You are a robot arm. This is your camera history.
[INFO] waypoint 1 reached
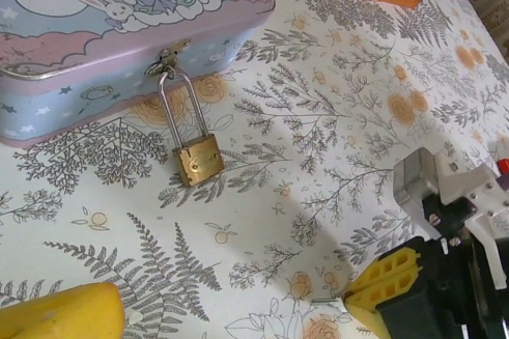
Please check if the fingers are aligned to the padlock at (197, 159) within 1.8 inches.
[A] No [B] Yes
[A] No
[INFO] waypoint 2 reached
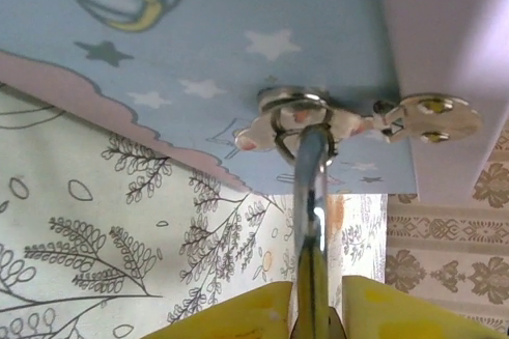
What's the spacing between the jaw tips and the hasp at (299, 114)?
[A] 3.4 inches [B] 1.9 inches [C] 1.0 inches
[B] 1.9 inches
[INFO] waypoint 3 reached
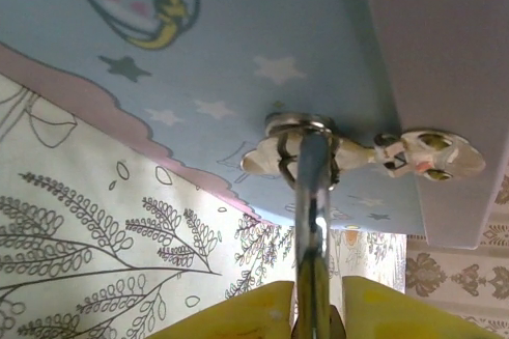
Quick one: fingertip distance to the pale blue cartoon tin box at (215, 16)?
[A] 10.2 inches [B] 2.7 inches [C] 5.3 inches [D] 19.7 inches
[B] 2.7 inches
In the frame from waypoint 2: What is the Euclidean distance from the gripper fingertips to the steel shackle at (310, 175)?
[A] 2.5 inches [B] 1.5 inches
[B] 1.5 inches
